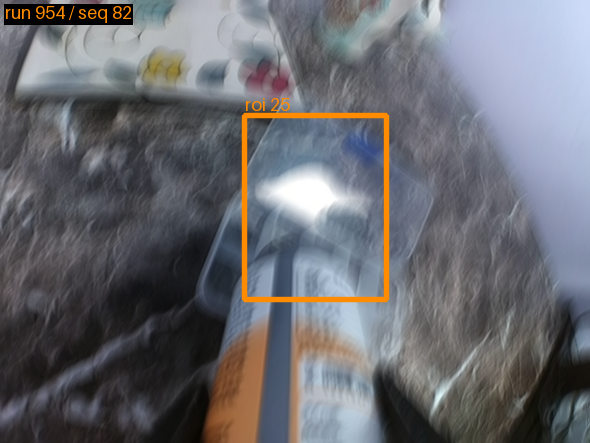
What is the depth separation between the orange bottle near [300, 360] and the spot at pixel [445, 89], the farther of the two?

~38.1 cm

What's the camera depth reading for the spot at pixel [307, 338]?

~8.1 cm

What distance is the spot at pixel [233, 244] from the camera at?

~17.3 cm

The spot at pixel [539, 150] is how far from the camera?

~46.7 cm

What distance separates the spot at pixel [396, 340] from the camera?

~20.4 cm

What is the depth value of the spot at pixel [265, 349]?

~8.0 cm

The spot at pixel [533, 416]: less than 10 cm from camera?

no

